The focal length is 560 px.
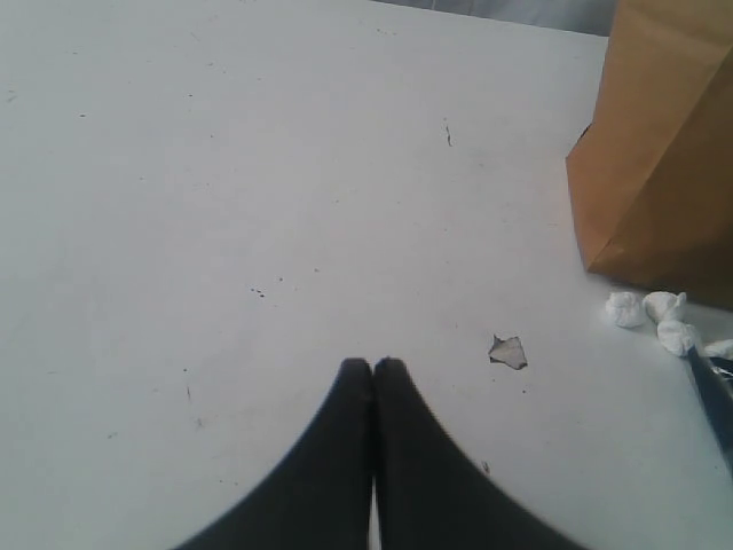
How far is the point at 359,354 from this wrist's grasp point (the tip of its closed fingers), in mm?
177

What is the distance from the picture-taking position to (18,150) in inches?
14.79

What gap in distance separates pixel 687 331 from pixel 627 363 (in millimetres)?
41

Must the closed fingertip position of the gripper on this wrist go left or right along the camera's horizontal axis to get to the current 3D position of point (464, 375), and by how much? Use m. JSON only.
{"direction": "right", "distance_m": 0.050}

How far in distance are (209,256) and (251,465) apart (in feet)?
0.427

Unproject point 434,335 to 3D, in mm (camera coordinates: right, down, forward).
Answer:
(38, 47, 311)

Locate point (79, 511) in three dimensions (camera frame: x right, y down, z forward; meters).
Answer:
(-0.113, 0.103, 0.225)

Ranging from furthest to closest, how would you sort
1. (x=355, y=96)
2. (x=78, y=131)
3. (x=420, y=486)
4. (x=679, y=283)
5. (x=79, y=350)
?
(x=355, y=96) > (x=78, y=131) > (x=679, y=283) > (x=79, y=350) > (x=420, y=486)

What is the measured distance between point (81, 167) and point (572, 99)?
0.429 m

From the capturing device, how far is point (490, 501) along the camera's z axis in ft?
0.225

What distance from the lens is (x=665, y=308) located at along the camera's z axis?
1.096 ft

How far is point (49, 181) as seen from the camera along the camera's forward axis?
0.359m

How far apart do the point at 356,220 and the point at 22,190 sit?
0.678 ft

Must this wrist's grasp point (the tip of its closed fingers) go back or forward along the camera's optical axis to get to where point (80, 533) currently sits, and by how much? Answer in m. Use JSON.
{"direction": "forward", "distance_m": 0.100}

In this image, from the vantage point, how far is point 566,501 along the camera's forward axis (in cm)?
25.5

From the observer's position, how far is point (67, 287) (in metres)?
0.301

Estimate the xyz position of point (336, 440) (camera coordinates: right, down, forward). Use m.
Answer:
(-0.004, 0.028, 0.084)

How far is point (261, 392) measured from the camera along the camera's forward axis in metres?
0.272

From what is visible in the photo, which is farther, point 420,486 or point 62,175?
point 62,175

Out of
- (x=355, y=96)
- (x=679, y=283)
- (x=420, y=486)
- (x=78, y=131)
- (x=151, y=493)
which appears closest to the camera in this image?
(x=420, y=486)

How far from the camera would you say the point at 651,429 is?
0.288 m

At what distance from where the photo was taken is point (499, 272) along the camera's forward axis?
355 millimetres

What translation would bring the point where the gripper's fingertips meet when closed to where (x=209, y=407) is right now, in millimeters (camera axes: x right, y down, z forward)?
(-74, 41, 143)

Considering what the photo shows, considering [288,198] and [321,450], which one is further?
[288,198]

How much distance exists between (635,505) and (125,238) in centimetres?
29.9

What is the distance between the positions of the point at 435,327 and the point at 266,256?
0.356 ft

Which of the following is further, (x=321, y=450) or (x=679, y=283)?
(x=679, y=283)
